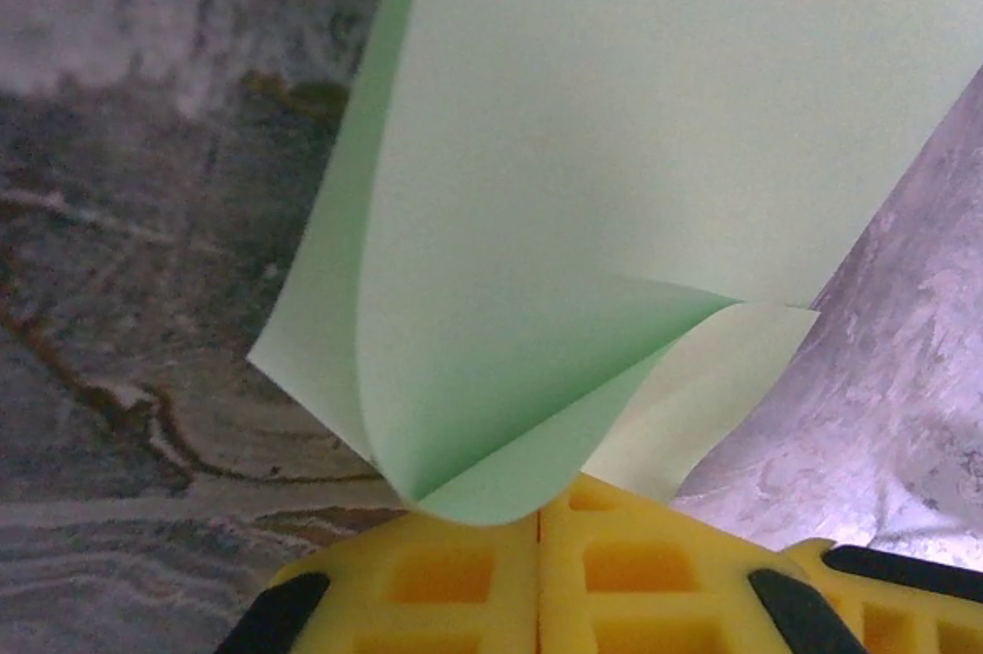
What's the distance from my viewpoint to the paper at column 648, row 87? [meters] Number only. -> 0.062
Please give the horizontal and the vertical move that line up the jaws with the paper at column 648, row 87. [meters] Number only. Positive means right and up. -> +0.010, +0.060
